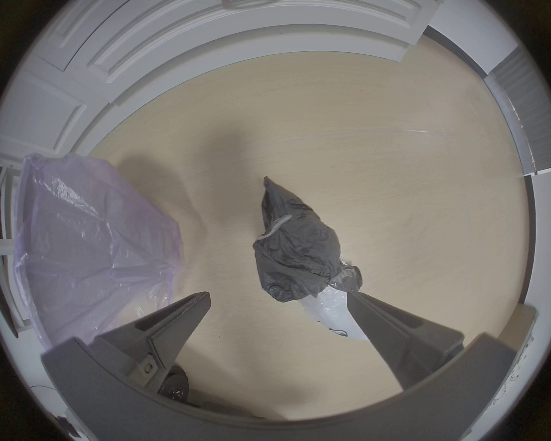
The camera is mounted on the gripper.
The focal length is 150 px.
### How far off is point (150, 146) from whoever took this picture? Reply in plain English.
Point (150, 146) sits about 25.0 centimetres away.

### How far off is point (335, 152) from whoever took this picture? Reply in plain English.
Point (335, 152) sits about 22.1 centimetres away.

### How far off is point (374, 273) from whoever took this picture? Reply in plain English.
Point (374, 273) sits about 21.2 centimetres away.

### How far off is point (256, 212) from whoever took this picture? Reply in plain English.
Point (256, 212) sits about 22.9 centimetres away.

